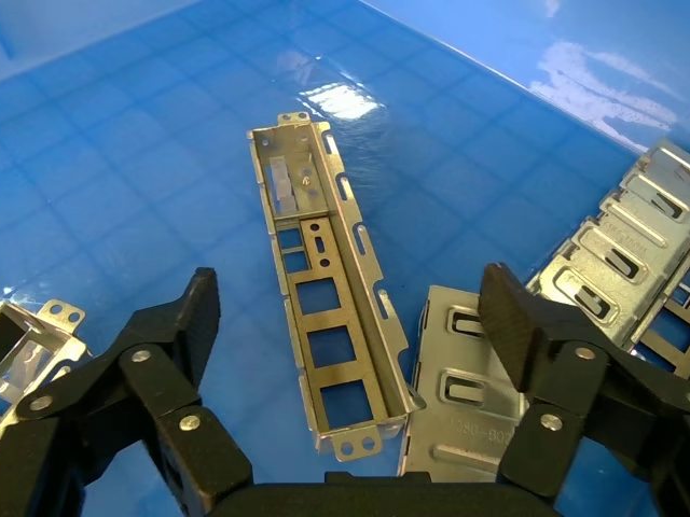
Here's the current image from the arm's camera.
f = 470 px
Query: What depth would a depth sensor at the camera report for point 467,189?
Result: around 229 millimetres
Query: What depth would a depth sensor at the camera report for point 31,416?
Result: around 90 millimetres
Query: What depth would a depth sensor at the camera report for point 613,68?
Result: around 236 millimetres
